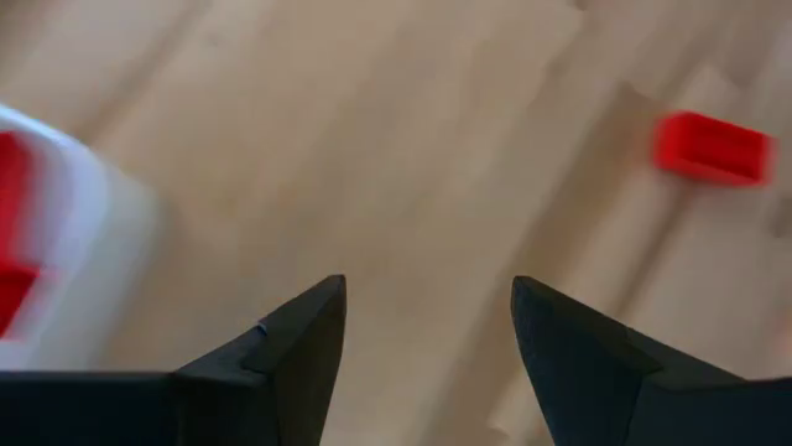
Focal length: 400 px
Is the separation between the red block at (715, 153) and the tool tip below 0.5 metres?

Yes.

